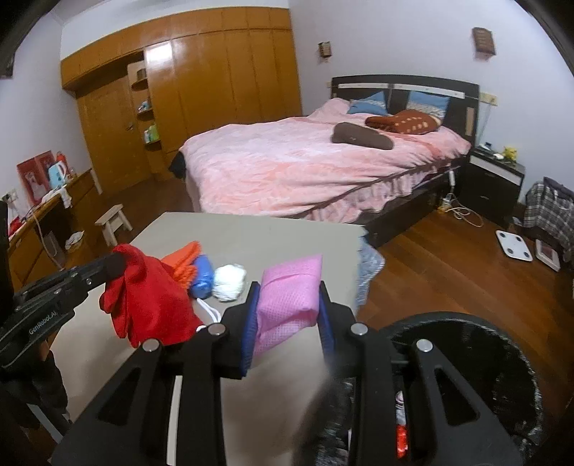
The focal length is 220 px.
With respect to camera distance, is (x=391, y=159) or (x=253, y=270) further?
(x=391, y=159)

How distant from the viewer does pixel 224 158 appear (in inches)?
31.93

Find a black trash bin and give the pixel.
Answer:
(502, 376)

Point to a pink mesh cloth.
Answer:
[291,298]

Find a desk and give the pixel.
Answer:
(43, 215)

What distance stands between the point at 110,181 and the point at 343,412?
3.93 m

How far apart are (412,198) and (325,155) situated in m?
0.58

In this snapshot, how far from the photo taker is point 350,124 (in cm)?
104.7

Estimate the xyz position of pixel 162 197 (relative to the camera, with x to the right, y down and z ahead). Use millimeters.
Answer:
(-1430, -427, 2199)

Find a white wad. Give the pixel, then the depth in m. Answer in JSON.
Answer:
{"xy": [230, 281], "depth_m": 0.317}

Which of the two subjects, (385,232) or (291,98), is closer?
(385,232)

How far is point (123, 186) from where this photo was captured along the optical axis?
2.77 metres

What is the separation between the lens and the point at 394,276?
93.8cm

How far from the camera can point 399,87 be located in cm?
162.2

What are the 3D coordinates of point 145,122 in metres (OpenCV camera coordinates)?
(-2.029, -1.606, 2.341)

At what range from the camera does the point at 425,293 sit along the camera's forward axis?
0.82 meters

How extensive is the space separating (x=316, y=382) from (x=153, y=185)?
321.0 cm

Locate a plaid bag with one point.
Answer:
(549, 208)

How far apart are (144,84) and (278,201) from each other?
3.09 m

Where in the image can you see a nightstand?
[495,179]

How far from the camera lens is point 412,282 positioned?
88.6 centimetres

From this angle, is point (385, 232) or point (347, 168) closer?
point (347, 168)

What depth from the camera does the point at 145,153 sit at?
2.62m
